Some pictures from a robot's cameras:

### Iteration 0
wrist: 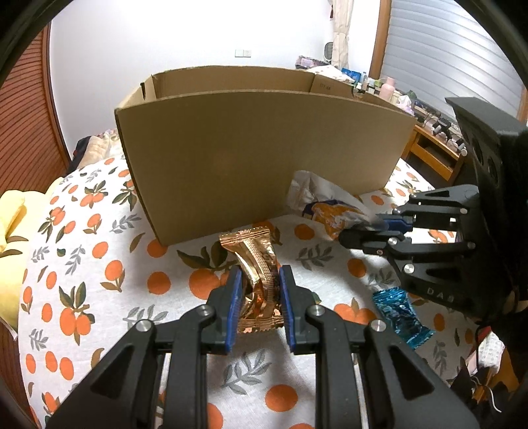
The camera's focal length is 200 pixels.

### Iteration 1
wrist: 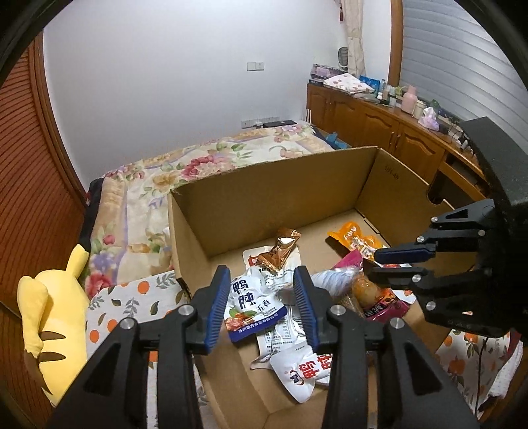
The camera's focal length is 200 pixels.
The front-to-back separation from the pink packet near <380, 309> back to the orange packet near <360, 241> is 7.5 centimeters.
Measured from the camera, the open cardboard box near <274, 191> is 24.8 centimeters away.
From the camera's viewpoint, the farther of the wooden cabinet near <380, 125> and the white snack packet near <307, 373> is the wooden cabinet.
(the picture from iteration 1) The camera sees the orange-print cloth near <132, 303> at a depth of 22.0 centimeters.

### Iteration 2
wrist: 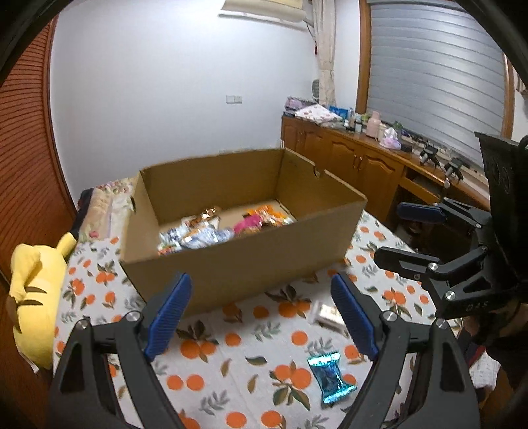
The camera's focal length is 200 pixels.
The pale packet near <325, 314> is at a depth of 22.9 centimeters.
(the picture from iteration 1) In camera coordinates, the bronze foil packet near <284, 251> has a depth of 26.0 centimeters.
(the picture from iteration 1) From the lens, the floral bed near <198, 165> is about 98.2 centimeters away.

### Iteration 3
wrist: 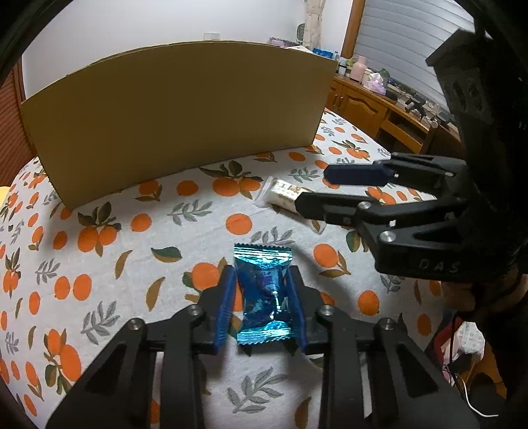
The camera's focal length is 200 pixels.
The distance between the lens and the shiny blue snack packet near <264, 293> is 11.8 centimeters.
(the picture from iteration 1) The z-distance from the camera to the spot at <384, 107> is 117.9 centimeters.
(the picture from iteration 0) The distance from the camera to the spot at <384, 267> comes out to 17.0 centimeters.
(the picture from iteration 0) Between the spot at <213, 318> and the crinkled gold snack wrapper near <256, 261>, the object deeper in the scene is the crinkled gold snack wrapper near <256, 261>.
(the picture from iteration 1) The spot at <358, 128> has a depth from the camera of 145.1 centimeters.
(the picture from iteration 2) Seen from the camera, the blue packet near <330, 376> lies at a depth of 16.2 centimeters.
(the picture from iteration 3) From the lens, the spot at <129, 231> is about 13.9 centimeters away.
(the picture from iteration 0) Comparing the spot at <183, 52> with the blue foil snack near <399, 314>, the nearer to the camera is the blue foil snack near <399, 314>.
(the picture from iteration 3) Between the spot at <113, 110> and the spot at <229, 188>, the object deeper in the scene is the spot at <229, 188>.
